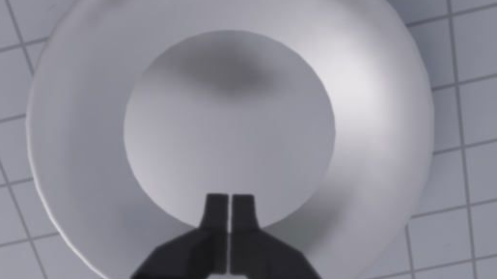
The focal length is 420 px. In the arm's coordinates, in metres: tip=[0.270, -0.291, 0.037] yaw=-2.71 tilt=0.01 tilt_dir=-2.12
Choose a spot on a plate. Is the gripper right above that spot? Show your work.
Plate: at (231, 105)
Where the gripper would land: (230, 128)
Error right in the picture ≈ 0.000 m
Error up in the picture ≈ 0.012 m
Picture right, in the arm's axes = (cos(yaw), sin(yaw)) = (cos(-2.71), sin(-2.71)) = (-0.908, -0.418)
Picture up, in the arm's axes = (-sin(yaw), cos(yaw)) = (0.418, -0.908)
Move = error right · picture right + error up · picture up = 0.000 · (-0.908, -0.418) + 0.012 · (0.418, -0.908) = (0.005, -0.011) m
Goal = tip + move = (0.270, -0.291) + (0.005, -0.011) = (0.275, -0.302) m
Distance to move = √(0.005² + (-0.011)²) = 0.012 m
Lined up (within 0.02 m)? 0.012 < 0.02, so yes
